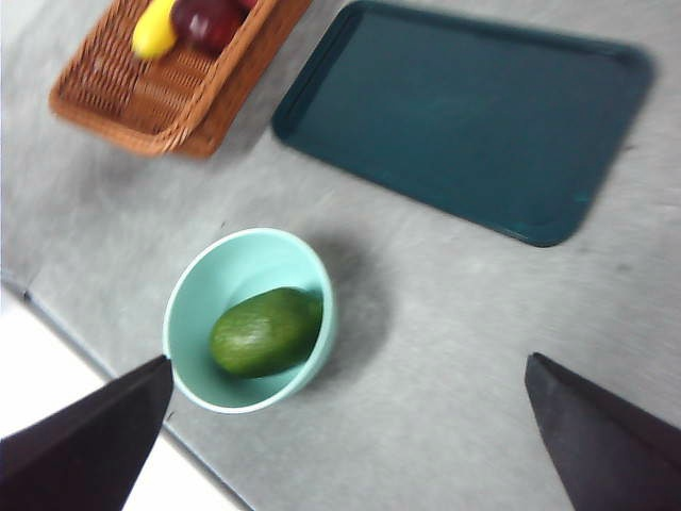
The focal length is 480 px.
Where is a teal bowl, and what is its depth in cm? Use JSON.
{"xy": [253, 261], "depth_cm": 34.6}
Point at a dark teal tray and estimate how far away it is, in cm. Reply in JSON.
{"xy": [493, 122], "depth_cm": 35.5}
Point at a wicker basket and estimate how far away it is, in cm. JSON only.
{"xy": [143, 106], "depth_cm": 48.8}
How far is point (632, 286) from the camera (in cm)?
28.8
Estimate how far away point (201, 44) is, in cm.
43.4
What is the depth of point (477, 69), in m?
0.38
